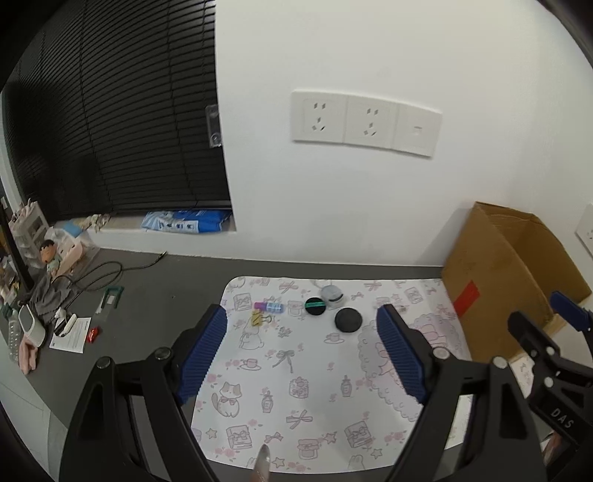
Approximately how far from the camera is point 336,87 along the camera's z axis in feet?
0.952

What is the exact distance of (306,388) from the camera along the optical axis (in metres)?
0.327

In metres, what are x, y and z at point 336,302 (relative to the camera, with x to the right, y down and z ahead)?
(0.072, 0.119, 0.459)

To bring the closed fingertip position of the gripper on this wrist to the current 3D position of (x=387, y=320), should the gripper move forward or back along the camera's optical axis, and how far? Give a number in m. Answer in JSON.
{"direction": "back", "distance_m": 0.029}

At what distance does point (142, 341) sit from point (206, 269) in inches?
9.41

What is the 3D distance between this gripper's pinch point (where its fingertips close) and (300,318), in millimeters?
322

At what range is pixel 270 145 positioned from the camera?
1.197ft

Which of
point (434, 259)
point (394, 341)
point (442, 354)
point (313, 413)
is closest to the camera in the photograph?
point (442, 354)

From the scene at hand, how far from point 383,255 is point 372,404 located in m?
0.340

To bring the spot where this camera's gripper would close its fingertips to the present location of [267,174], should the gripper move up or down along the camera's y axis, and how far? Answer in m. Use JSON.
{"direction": "up", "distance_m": 0.166}

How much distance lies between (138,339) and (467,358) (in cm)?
69.7

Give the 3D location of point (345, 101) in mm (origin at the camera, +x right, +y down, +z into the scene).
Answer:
(68, -227, 303)

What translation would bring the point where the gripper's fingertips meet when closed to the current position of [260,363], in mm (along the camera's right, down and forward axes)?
(-73, 174, 229)

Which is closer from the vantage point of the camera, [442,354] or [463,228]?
[442,354]

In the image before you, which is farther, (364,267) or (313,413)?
(364,267)

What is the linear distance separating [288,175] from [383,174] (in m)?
0.175

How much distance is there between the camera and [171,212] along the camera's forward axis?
0.508 meters

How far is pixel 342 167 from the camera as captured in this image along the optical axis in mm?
386

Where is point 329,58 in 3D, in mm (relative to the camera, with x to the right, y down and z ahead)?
(42, -283, 258)

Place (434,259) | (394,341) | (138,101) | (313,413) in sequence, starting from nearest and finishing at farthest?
1. (394,341)
2. (313,413)
3. (138,101)
4. (434,259)

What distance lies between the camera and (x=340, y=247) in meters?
0.514

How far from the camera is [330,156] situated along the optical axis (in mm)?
373

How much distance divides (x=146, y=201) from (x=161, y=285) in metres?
0.229

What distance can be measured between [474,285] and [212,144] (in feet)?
1.928

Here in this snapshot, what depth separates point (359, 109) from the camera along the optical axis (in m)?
0.309

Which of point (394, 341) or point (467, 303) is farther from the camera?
point (467, 303)

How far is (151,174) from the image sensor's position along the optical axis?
447 mm
